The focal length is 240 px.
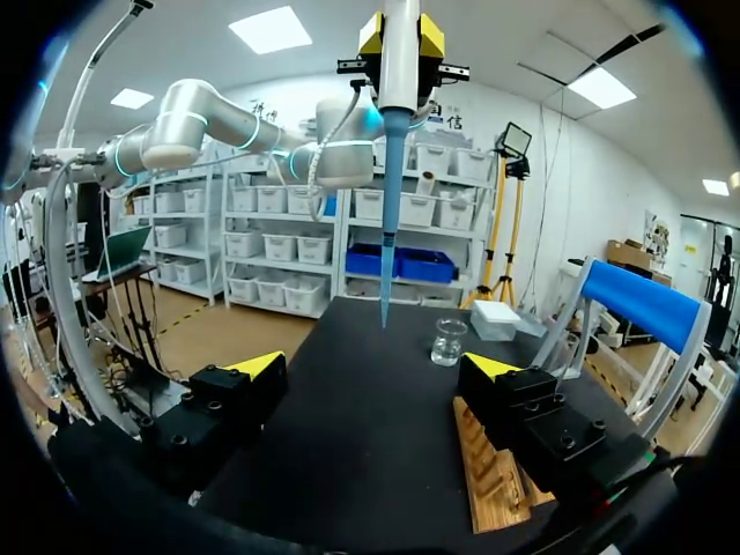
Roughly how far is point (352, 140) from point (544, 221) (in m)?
2.63

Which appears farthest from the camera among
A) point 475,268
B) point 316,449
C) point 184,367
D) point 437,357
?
point 475,268

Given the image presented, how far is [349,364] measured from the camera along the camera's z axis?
44.2 cm

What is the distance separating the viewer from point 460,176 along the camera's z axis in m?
1.72

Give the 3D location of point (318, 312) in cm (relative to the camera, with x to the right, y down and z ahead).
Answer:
(-50.0, 36.8, 209.9)

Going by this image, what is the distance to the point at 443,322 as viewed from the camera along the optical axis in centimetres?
48.5

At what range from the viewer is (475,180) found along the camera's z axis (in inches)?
67.12

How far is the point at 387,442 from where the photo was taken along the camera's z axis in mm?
271

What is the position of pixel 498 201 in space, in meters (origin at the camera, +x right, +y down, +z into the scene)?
(0.933, -0.522, 1.622)

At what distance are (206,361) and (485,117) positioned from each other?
330.3cm

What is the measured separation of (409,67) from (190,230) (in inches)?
136.84

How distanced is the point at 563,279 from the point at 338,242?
2.52 metres

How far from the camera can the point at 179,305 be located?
198.7 centimetres

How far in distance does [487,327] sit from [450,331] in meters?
0.15

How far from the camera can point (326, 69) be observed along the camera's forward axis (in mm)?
1973

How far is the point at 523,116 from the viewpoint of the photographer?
1922mm

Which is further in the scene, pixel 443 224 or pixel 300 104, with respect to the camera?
pixel 300 104

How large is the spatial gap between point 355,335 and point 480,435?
36.2 cm

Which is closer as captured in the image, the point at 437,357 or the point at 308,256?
the point at 437,357

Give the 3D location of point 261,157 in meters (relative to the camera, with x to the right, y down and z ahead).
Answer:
(-1.007, -1.007, 1.839)

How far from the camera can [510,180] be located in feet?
6.89

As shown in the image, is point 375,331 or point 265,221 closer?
point 375,331

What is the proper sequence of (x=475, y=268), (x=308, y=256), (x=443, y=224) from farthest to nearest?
(x=475, y=268)
(x=308, y=256)
(x=443, y=224)
